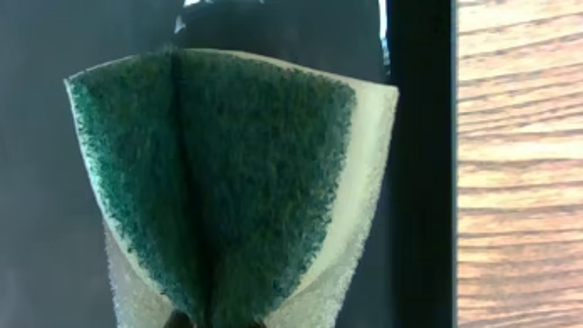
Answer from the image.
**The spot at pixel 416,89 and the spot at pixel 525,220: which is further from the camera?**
spot at pixel 525,220

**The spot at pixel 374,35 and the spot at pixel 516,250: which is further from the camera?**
spot at pixel 516,250

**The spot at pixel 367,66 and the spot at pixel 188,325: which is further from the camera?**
spot at pixel 367,66

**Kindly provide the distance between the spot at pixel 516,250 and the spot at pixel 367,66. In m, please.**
0.09

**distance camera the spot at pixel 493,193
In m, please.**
0.21

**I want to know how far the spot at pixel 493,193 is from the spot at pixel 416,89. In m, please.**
0.06

